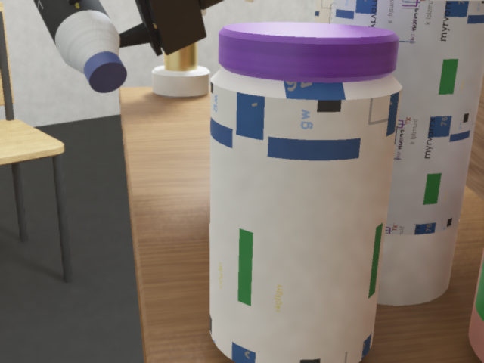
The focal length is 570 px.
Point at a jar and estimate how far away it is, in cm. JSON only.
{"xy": [299, 188], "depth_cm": 20.2}
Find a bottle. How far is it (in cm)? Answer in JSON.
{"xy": [85, 41], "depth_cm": 43.3}
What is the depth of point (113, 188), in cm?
266.5
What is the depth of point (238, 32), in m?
0.202
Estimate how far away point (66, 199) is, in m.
2.528
